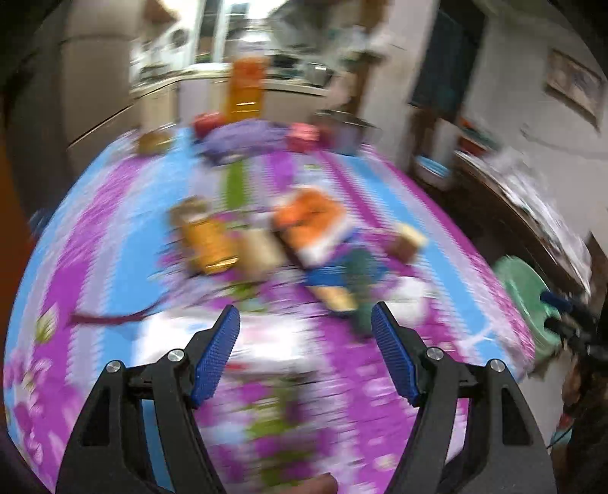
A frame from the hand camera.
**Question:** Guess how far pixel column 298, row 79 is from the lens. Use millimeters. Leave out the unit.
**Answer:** 1435

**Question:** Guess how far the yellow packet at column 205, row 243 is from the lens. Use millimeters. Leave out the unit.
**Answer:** 226

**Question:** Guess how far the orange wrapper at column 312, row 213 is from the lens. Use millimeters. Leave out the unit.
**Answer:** 268

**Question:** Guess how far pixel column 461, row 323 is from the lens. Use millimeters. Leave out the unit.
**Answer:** 241

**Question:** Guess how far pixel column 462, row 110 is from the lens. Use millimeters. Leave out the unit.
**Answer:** 1518

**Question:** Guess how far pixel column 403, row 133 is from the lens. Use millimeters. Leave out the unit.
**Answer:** 1466

